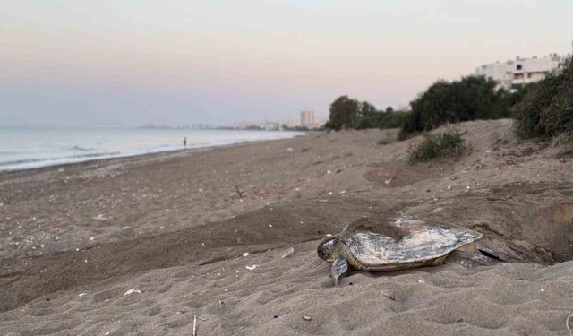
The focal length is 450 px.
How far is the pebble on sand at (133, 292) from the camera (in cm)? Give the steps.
Edges: (122, 294), (141, 291)
Physical size ≈ 21.9 cm
Apparent size = sqrt((141 - 122)^2 + (294 - 291)^2) = 19 px
Depth = focal length * physical size / apparent size = 450 * 21.9 / 19 = 518.7 cm
